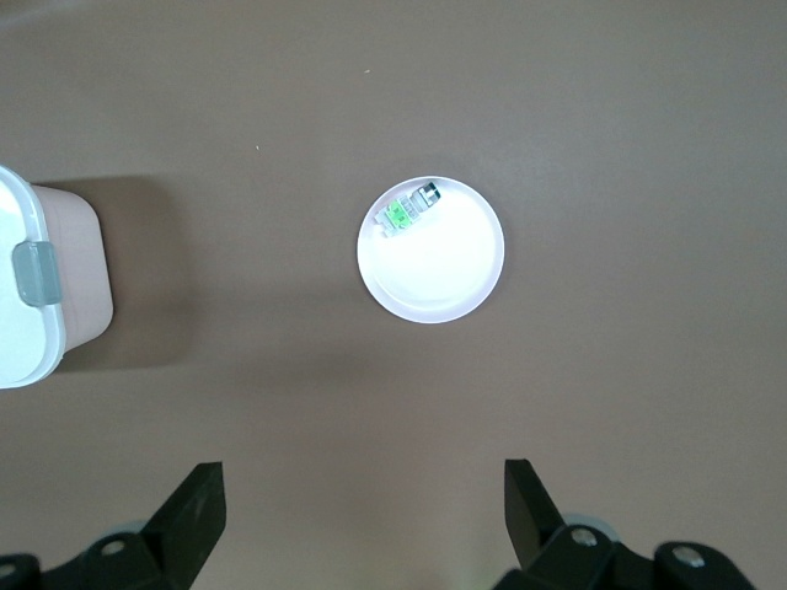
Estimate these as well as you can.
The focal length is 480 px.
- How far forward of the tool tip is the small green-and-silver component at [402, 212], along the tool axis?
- Estimated 43.2 centimeters.
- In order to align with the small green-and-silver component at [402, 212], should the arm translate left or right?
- Hmm, right.
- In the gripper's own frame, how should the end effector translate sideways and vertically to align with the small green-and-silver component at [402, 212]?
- It's 2.3 centimeters to the right and 11.4 centimeters up.
